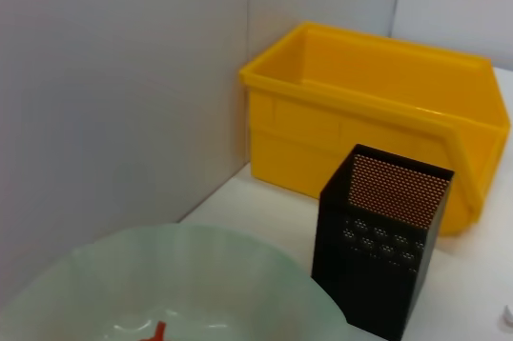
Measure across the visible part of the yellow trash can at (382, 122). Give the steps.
Actual size ~ 23.8 cm
Endpoints: (240, 79), (499, 158)
Apparent size = sqrt((499 - 240)**2 + (158 - 79)**2) = 271 px
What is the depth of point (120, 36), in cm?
38.1
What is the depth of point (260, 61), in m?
0.517
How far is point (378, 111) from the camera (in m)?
0.454
